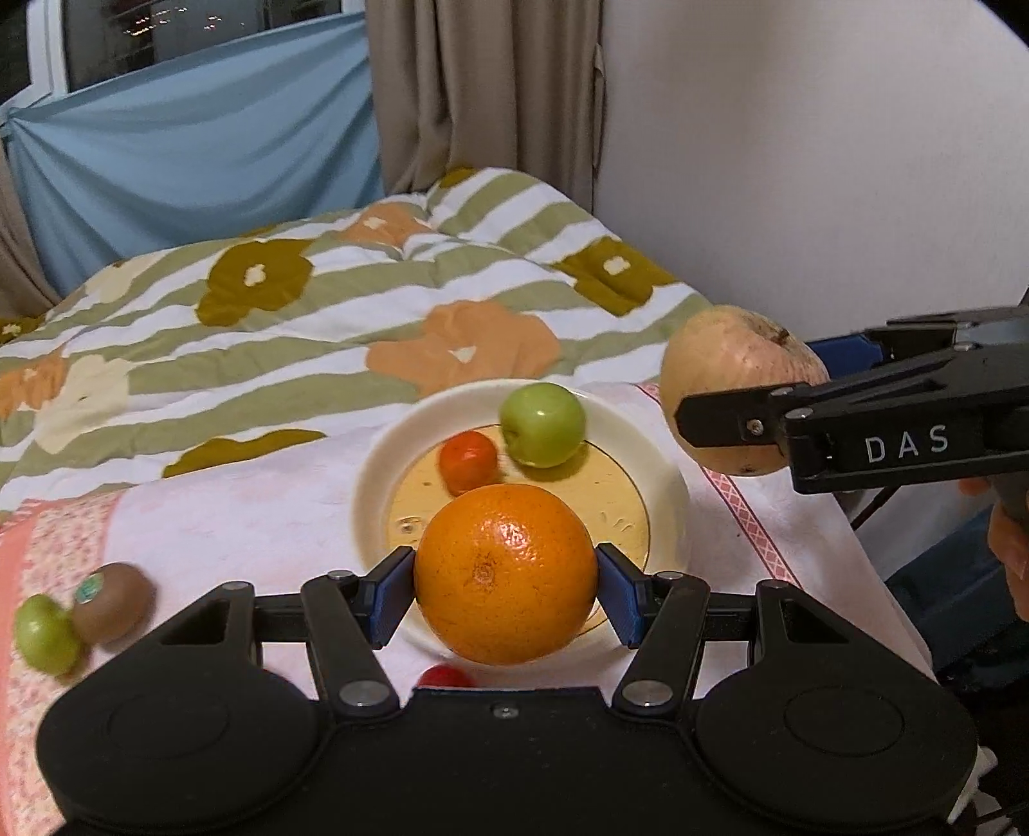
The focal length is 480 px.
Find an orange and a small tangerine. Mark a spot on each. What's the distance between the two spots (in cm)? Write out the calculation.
Orange: at (505, 573), depth ≈ 12.5 cm
Small tangerine: at (468, 460), depth ≈ 28.3 cm
Difference across the image ≈ 3.4 cm
Depth difference = 28.3 - 12.5 = 15.8 cm
Straight-line distance = sqrt(difference across the image^2 + depth difference^2) = sqrt(3.4^2 + 15.8^2) = 16.2 cm
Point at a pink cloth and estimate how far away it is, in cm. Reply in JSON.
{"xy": [271, 508], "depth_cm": 29.1}
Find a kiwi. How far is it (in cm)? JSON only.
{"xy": [113, 602], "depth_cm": 20.3}
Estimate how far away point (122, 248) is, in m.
0.998
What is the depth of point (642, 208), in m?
1.137
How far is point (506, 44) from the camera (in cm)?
86.7
